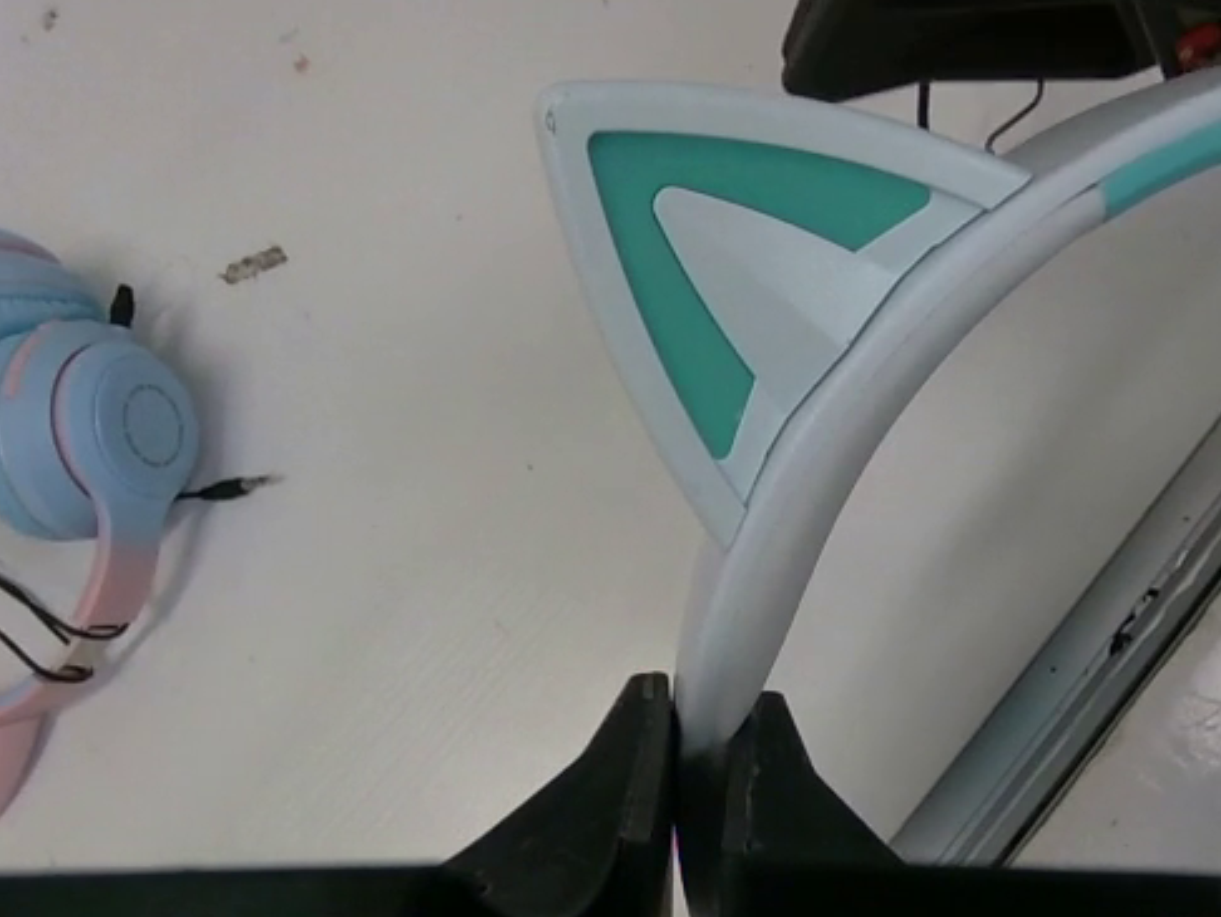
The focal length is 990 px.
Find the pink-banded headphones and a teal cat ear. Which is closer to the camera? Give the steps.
Pink-banded headphones: at (81, 435), depth ≈ 37.0 cm
Teal cat ear: at (744, 227), depth ≈ 11.4 cm
Compare the depths: 11.4 < 37.0
Closer to the camera: teal cat ear
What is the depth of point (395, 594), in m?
0.429
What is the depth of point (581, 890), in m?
0.071
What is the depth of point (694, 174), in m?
0.112
